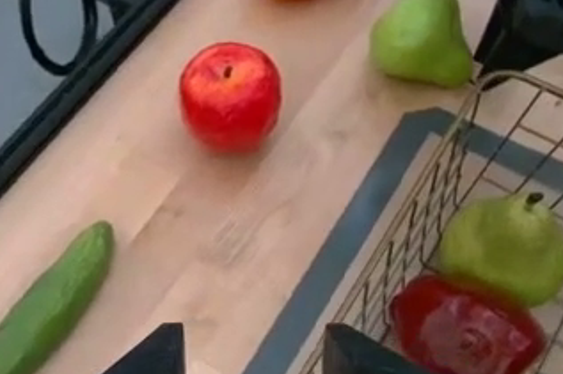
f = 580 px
If the bright red apple at x=229, y=98 is struck on the side facing toward the cucumber, which way does it get knocked from the camera's view, left or right?

right

Reading this photo left to right like a line of text, which comes first, the bright red apple at x=229, y=98 or the cucumber?

the cucumber

Treated as a south-up map, would the dark red apple at x=466, y=334 lie to the south of the bright red apple at x=229, y=98?

no

If you stood where the camera is, facing the same way, which way, right or left, would you turn your head to look straight at the dark red apple at x=466, y=334?

right

A scanner reads this picture one horizontal line at a time, beginning with the bottom line. Which of the cucumber or the bright red apple at x=229, y=98 does it reach first?

the cucumber

